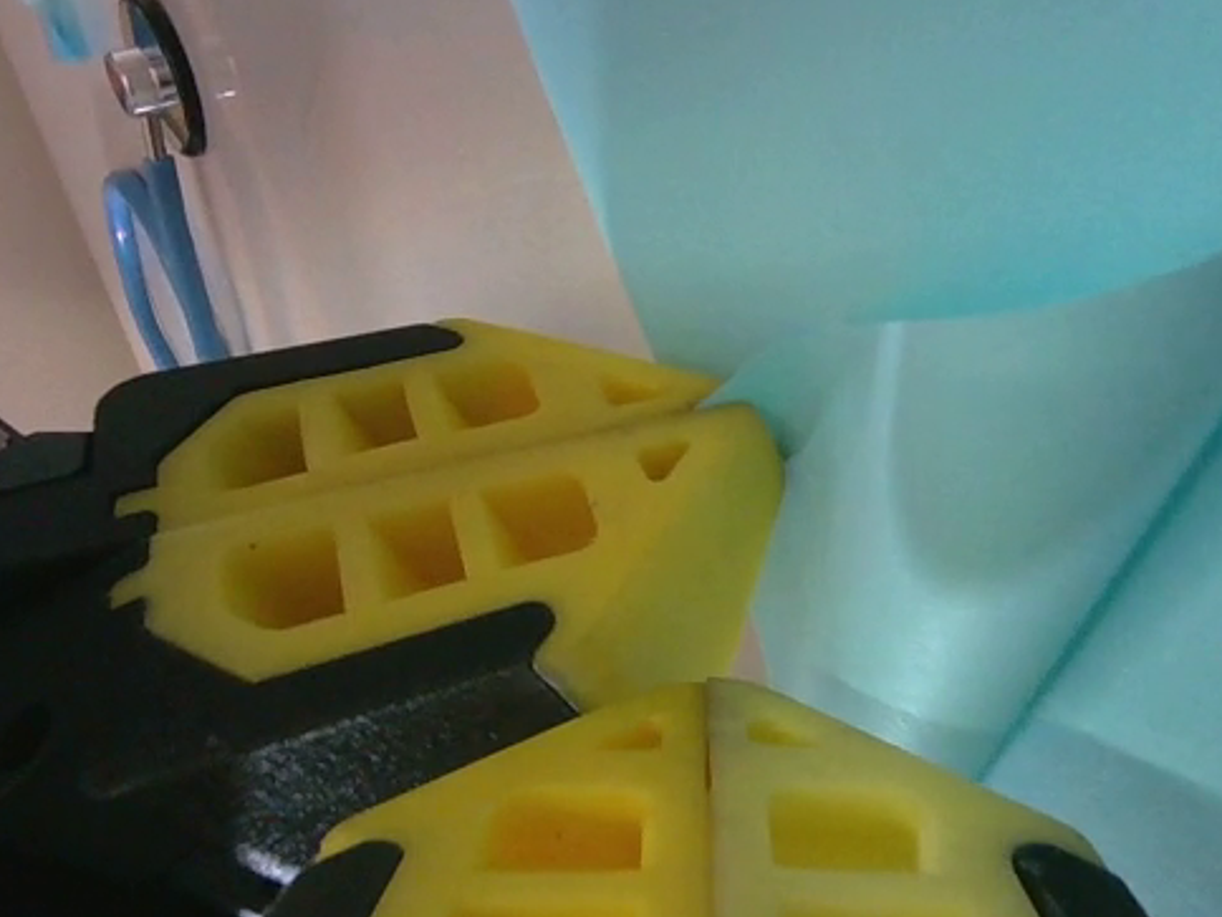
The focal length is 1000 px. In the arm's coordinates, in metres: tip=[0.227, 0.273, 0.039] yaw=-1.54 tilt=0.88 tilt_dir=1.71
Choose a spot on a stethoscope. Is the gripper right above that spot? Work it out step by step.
Stethoscope: pixel (152, 77)
Spot straight below the gripper: (896, 605)
Error right in the picture ≈ -0.254 m
Error up in the picture ≈ 0.008 m
Picture right, in the arm's axes = (cos(yaw), sin(yaw)) = (cos(-1.54), sin(-1.54)) = (0.031, -1.000)
Picture up, in the arm's axes = (-sin(yaw), cos(yaw)) = (1.000, 0.031)
Move = error right * picture right + error up * picture up = -0.254 * (0.031, -1.000) + 0.008 * (1.000, 0.031) = (0.000, 0.254) m
Goal = tip + move = (0.227, 0.273) + (0.000, 0.254) = (0.227, 0.527) m
Distance to move = sqrt(0.000^2 + 0.254^2) = 0.254 m
Lined up (within 0.02 m)? 0.254 >= 0.02, so no
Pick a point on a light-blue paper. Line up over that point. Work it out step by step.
Light-blue paper: pixel (983, 99)
Spot straight below the gripper: (896, 605)
Error right in the picture ≈ 0.001 m
Error up in the picture ≈ 0.055 m
Picture right, in the arm's axes = (cos(yaw), sin(yaw)) = (cos(-1.54), sin(-1.54)) = (0.031, -1.000)
Picture up, in the arm's axes = (-sin(yaw), cos(yaw)) = (1.000, 0.031)
Move = error right * picture right + error up * picture up = 0.001 * (0.031, -1.000) + 0.055 * (1.000, 0.031) = (0.055, 0.001) m
Goal = tip + move = (0.227, 0.273) + (0.055, 0.001) = (0.282, 0.274) m
Distance to move = sqrt(0.055^2 + 0.001^2) = 0.055 m
Already lined up (within 0.02 m)? 0.055 >= 0.02, so no
